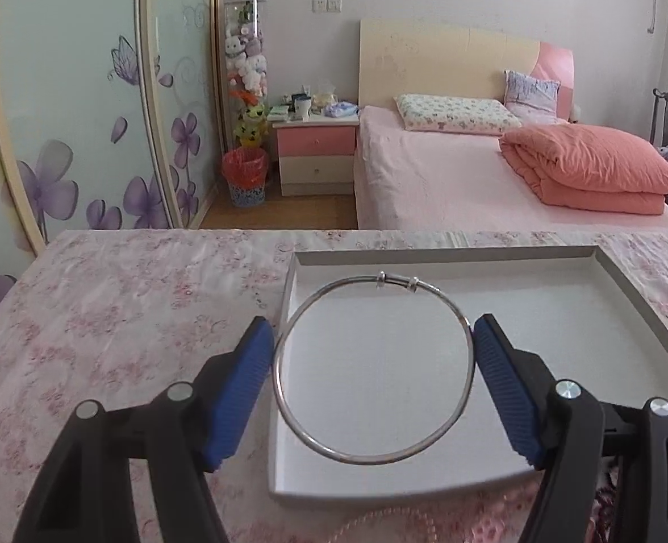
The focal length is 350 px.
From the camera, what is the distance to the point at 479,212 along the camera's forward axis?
3.360ft

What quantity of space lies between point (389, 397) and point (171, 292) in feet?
0.742

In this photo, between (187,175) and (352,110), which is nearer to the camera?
(187,175)

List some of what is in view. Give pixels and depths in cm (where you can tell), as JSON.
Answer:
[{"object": "white tray", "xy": [546, 318], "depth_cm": 27.3}, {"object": "thin silver bangle", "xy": [397, 282]}, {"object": "sliding wardrobe", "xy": [64, 91]}, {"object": "nightstand", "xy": [317, 147], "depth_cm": 182.9}, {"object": "bed", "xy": [460, 183], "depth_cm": 117.2}]

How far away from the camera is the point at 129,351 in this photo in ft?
0.852

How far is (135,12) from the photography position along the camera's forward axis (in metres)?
0.900

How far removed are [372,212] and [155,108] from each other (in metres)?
0.995

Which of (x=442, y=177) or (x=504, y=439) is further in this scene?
(x=442, y=177)

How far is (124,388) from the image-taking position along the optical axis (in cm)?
23.1

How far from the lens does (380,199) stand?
113.9cm

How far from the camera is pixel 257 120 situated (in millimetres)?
1837

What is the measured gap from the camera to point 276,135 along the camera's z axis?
1866 millimetres

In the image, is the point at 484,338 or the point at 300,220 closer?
the point at 484,338

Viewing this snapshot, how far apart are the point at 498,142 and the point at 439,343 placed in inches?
64.09

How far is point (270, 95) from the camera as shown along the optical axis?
6.405 ft

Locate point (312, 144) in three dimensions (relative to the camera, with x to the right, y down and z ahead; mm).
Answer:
(-129, -686, 1820)

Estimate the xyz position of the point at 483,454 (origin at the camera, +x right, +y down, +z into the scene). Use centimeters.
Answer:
(9.1, 12.1, 18.9)

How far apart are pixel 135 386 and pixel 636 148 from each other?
160.2 cm
